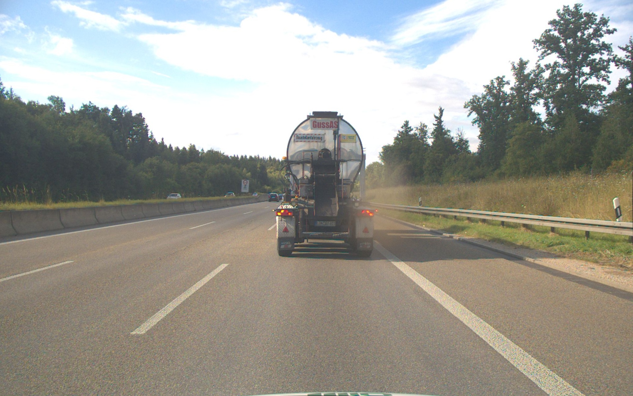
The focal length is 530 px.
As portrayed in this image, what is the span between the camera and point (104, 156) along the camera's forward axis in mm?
78755

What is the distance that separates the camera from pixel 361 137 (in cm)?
1354

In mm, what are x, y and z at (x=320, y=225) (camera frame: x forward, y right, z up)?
(13066, -15, -728)

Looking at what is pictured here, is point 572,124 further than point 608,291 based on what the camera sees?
Yes

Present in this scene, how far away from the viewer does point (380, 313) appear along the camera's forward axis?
22.8 feet

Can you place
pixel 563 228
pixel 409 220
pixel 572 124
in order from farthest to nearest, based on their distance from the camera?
pixel 572 124, pixel 409 220, pixel 563 228

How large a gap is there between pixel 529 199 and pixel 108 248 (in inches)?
737

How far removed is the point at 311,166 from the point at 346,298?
245 inches

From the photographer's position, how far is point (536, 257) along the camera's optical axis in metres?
13.5

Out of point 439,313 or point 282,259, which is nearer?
point 439,313

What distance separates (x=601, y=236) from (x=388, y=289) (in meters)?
9.46

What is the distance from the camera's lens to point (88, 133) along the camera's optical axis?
75.6 meters

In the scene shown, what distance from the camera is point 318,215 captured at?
12.9 meters

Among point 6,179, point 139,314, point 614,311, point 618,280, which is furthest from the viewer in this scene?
point 6,179

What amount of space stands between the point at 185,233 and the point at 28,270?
403 inches

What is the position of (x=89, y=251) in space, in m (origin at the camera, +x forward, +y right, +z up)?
(13.85, -6.05, -1.41)

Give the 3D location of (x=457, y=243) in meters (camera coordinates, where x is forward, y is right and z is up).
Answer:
(17.37, 4.45, -1.50)

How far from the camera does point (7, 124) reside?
179ft

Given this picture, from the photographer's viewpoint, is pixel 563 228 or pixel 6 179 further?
pixel 6 179

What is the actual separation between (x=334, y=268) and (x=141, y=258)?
15.6 feet

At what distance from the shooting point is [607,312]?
712cm

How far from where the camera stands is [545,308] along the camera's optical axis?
736cm

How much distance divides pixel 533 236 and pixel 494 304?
375 inches
